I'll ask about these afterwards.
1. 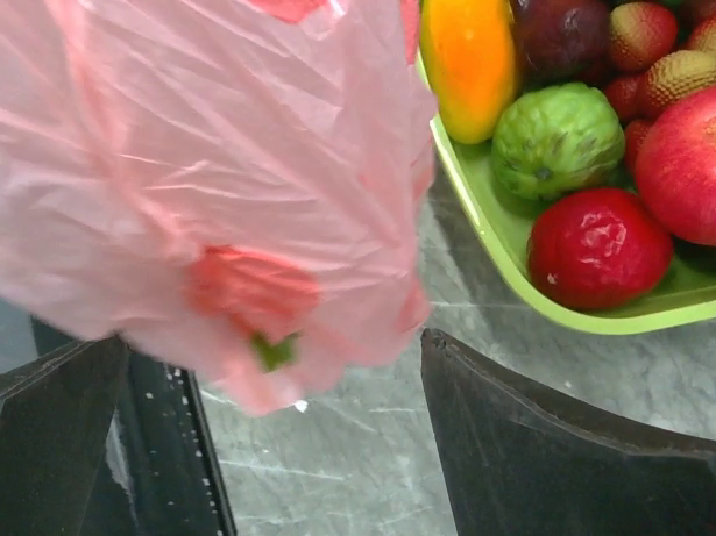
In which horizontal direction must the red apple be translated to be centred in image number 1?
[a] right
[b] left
[b]
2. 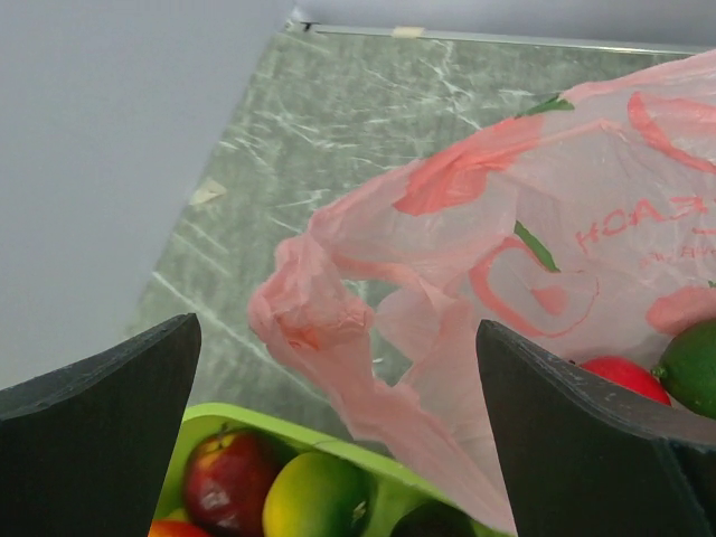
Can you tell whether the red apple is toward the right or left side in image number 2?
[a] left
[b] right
[a]
